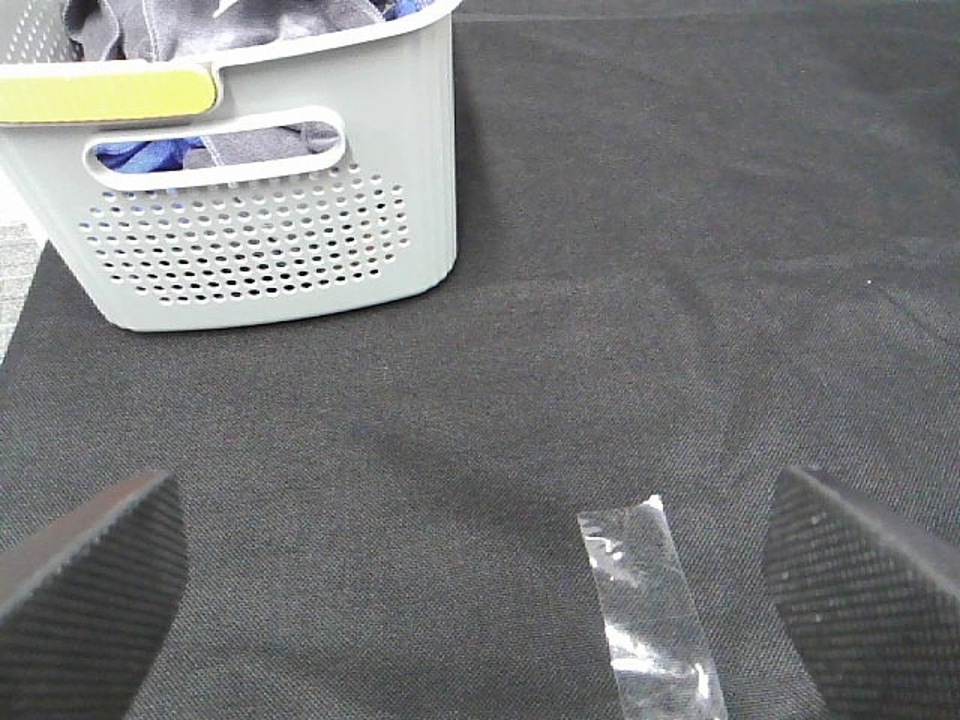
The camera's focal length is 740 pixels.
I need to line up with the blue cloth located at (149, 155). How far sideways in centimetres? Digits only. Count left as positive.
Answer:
17.8
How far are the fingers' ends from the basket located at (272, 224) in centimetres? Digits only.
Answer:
31.1
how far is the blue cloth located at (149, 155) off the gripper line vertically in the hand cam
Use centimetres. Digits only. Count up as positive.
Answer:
1.4
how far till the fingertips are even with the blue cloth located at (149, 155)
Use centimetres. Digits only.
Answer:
32.4
